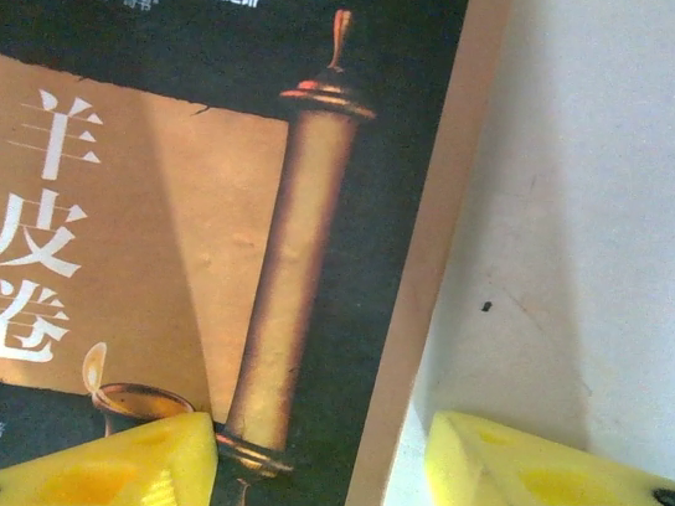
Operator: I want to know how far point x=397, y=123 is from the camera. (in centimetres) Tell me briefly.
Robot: Its depth is about 8.4 cm.
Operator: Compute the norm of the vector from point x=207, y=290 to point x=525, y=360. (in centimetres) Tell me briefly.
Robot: That's roughly 5.7 cm.
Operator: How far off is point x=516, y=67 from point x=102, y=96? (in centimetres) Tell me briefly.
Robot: Roughly 7.3 cm in a straight line.
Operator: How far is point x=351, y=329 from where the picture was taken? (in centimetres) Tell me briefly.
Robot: That's 8.7 cm.
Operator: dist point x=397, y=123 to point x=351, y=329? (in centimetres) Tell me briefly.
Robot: I'd say 3.7 cm.
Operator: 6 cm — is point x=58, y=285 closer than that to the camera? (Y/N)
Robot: N.
